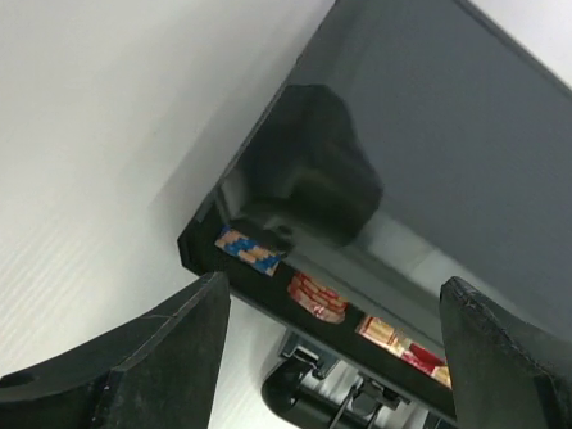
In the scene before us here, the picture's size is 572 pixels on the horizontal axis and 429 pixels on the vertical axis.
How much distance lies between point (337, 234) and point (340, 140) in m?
0.048

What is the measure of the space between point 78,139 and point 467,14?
26.6cm

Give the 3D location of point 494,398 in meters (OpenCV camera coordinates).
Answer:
(0.041, 0.036, 0.094)

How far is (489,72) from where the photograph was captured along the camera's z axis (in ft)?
1.022

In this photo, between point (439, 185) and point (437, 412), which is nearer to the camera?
point (439, 185)

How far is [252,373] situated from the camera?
0.352 m

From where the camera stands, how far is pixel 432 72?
291 millimetres

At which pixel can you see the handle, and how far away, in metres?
[348,424], 0.340 metres

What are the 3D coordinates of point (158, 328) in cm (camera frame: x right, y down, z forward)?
(-2.5, 2.3, 10.2)

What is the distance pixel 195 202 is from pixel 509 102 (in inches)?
8.60

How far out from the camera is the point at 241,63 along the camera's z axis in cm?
36.4

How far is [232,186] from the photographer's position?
26.7 centimetres

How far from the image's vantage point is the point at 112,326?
33.4 cm

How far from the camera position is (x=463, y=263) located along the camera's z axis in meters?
0.267

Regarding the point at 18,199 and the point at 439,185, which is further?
the point at 18,199

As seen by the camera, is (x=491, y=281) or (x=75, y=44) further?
(x=75, y=44)

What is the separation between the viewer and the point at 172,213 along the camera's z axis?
347 mm

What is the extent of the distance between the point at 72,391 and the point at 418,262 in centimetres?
21.8
